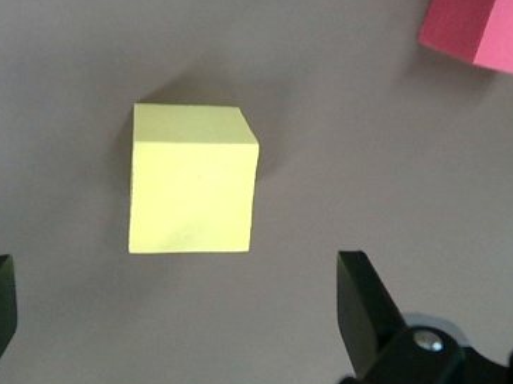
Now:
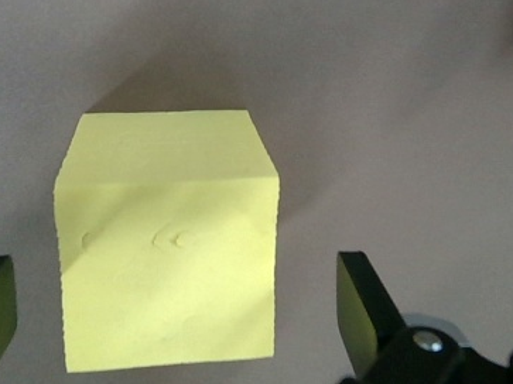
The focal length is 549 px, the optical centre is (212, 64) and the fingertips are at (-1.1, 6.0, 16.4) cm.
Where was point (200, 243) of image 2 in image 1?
[211, 180]
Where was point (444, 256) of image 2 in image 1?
[360, 210]
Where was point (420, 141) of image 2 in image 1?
[346, 134]
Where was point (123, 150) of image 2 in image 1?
[167, 124]
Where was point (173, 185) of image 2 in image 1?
[199, 145]
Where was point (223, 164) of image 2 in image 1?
[227, 135]
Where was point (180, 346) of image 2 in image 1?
[195, 241]
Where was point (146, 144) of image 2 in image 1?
[179, 123]
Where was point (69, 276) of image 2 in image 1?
[137, 193]
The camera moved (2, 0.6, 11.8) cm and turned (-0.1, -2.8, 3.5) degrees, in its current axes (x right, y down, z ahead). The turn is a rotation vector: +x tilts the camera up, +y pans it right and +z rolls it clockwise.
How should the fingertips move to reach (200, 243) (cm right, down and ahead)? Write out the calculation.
Same point in image 1: (211, 180)
Lens distortion: small
Without the rotation = (211, 180) rotated by (0.1, 2.8, -3.5) degrees = (245, 178)
Disparity in y = 178 - 243 = -65 px
Pixels from centre = 178 - 64 = 114 px
Depth = (focal length * move down - pixels from centre * move ahead) / disparity = (549 * 0.6 - 114 * 11.8) / (-65) = (329.4 - 1345.2) / (-65) = -1015.8 / (-65) = 15.6 cm
Right of the camera = (x - centre x) * depth / focal length = (200 - 212) * 15.6 / 549 = -0.3 cm
Down from the camera = (y - centre y) * depth / focal length = (243 - 64) * 15.6 / 549 = 5.1 cm
From the fingertips = (right, down, depth) - fingertips = (-0.3, 5.1, 15.6) - (-1.1, 6.0, 16.4) = (0.8, -0.9, -0.8) cm
Between the fingers? yes
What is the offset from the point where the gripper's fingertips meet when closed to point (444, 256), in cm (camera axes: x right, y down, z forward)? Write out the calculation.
Same point in image 1: (360, 210)
Lens distortion: small
Without the rotation = (360, 210) rotated by (0.1, 2.8, -3.5) degrees = (398, 201)
Disparity in y = 201 - 256 = -55 px
Pixels from centre = 201 - 64 = 137 px
Depth = (focal length * move down - pixels from centre * move ahead) / disparity = (549 * 0.6 - 137 * 11.8) / (-55) = (329.4 - 1616.6) / (-55) = -1287.2 / (-55) = 23.4 cm
Right of the camera = (x - centre x) * depth / focal length = (444 - 212) * 23.4 / 549 = 9.9 cm
Down from the camera = (y - centre y) * depth / focal length = (256 - 64) * 23.4 / 549 = 8.2 cm
From the fingertips = (right, down, depth) - fingertips = (9.9, 8.2, 23.4) - (-1.1, 6.0, 16.4) = (11.0, 2.2, 7.0) cm
Between the fingers? no
